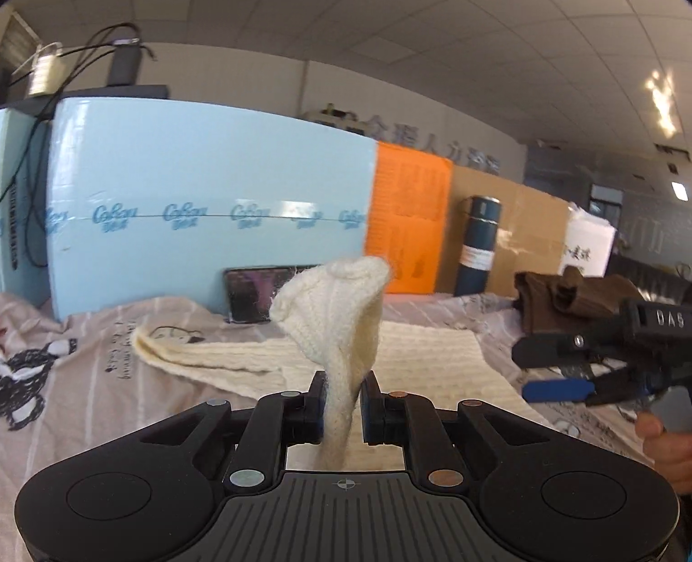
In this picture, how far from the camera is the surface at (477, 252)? roughly 63.7 cm
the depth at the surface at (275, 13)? roughly 244.9 cm
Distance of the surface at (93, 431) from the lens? roughly 17.8 cm
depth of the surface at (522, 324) roughly 51.9 cm
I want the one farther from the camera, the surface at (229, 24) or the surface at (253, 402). the surface at (229, 24)
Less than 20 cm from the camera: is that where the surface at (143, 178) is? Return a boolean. false
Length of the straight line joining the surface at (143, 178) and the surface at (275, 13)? roughly 327.8 cm
